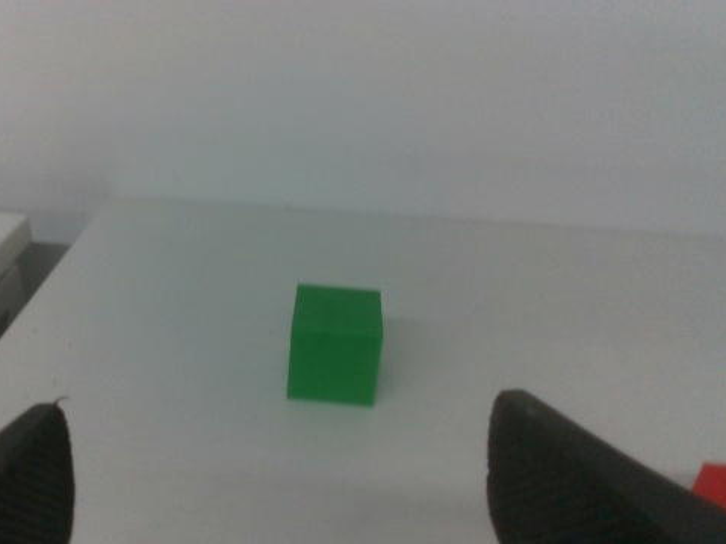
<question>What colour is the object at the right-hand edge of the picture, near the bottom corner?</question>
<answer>Red</answer>
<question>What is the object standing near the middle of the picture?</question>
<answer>It is a green block.</answer>
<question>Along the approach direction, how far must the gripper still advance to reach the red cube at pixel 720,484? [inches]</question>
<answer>4.7 in.</answer>
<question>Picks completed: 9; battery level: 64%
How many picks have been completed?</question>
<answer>9 picks have been completed.</answer>
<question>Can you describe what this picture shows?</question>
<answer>A green block sits on a pale, flat surface in front of a plain wall, with dark gripper fingers in the lower part of the view and part of a red object at the right edge.</answer>
